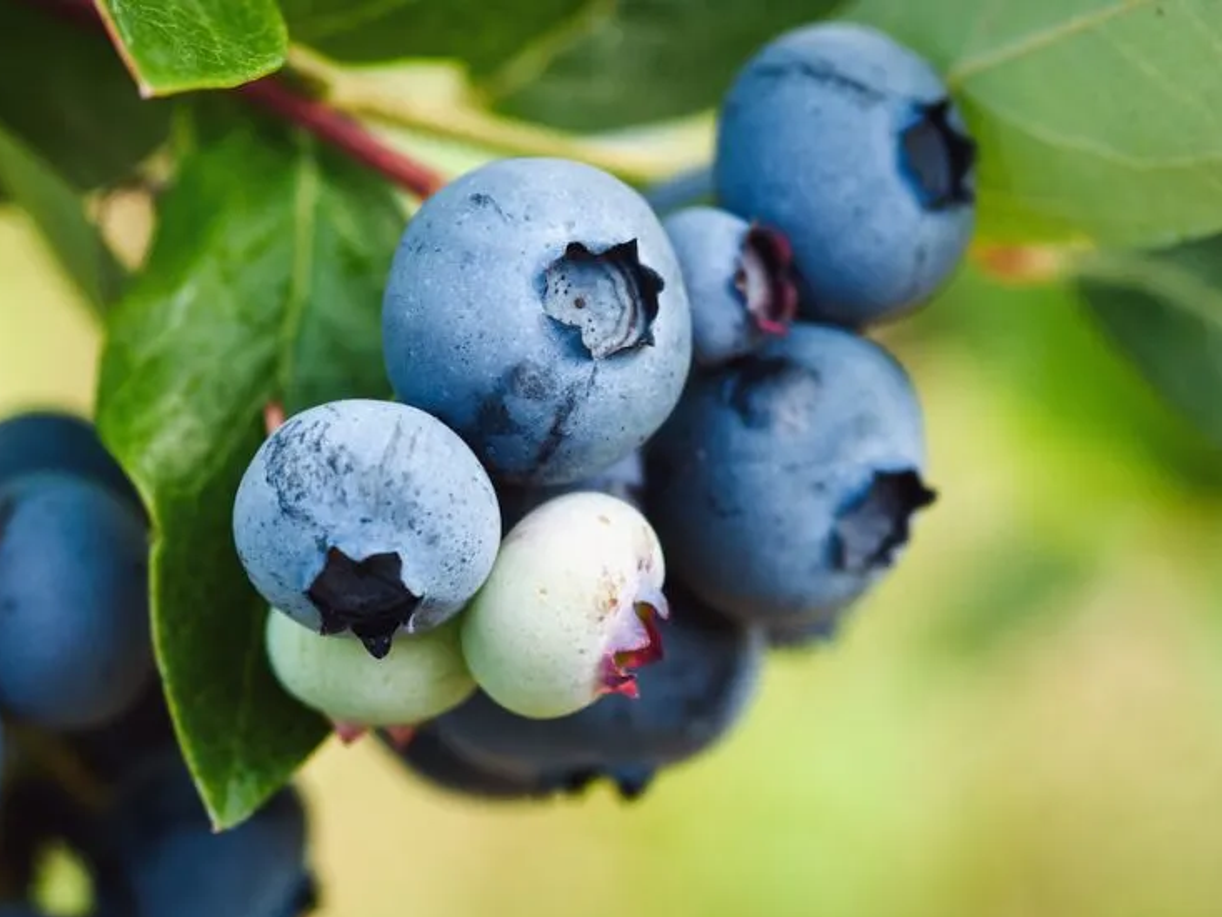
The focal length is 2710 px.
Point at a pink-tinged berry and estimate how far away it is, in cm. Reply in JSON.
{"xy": [567, 609], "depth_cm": 12.7}
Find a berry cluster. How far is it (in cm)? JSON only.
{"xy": [622, 439], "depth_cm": 13.1}
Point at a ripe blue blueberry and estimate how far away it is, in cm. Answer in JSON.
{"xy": [539, 315], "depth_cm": 12.8}
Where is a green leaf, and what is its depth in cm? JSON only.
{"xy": [204, 400], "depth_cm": 14.7}
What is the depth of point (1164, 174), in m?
0.148
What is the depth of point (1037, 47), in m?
0.150
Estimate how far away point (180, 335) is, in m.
0.150
